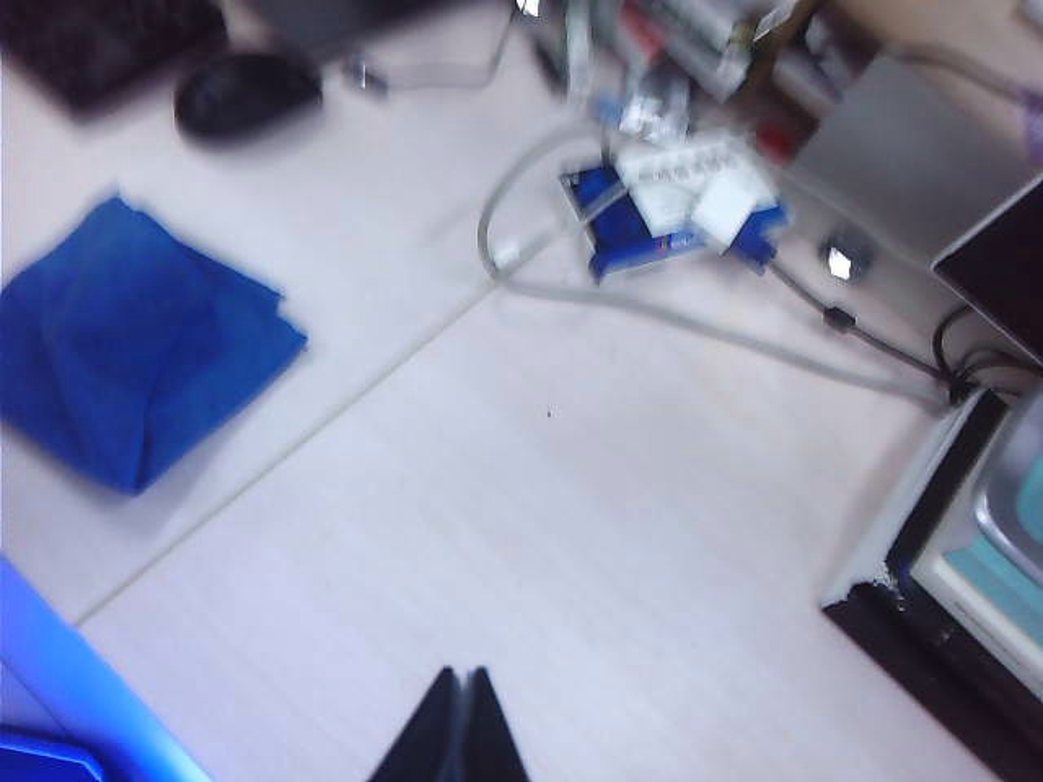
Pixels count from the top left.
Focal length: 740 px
**Let's figure out how wide the black mouse is. No need to be exact. Say it as you would aloud.**
Six centimetres

**How long do you think the black mouse is? No need to be exact. Say it as you would aloud.**
Eleven centimetres

**What's the camera depth reading for the black keyboard? No need to be exact. Say it as you would aloud.**
Fifty-two centimetres

